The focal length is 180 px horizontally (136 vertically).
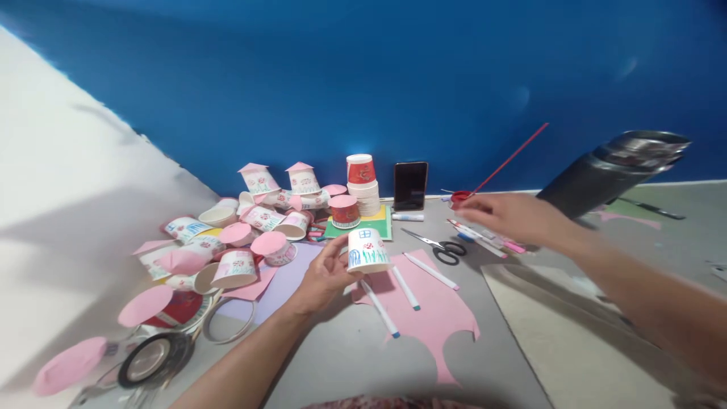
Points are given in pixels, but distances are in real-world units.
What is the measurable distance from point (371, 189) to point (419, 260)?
223mm

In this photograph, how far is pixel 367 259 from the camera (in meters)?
0.242

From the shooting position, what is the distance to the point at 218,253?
36.2 cm

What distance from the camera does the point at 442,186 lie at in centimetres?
52.2

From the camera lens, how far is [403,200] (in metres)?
0.532

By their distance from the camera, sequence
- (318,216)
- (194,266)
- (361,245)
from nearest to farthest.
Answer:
(361,245) < (194,266) < (318,216)

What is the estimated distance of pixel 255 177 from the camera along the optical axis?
384mm

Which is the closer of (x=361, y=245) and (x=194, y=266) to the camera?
(x=361, y=245)

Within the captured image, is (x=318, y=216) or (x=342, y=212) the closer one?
(x=342, y=212)

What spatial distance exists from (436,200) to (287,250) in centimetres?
41.1

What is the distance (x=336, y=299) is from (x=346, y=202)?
0.241 meters

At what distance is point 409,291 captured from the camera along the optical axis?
0.315 m

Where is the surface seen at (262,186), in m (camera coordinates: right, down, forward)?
(-0.205, -0.056, 0.391)

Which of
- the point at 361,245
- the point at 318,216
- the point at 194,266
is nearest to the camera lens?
the point at 361,245

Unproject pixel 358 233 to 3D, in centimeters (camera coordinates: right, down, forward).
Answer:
(0.2, 5.6, 28.1)

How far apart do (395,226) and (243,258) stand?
1.105 feet

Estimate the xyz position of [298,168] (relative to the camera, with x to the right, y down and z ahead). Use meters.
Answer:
(-0.127, -0.108, 0.392)

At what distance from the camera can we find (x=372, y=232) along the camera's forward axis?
0.928ft

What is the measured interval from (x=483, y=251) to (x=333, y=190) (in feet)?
1.200

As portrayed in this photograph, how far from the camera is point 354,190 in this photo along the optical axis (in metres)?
0.414

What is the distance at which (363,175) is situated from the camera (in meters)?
0.383

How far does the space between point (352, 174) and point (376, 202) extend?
0.374 ft
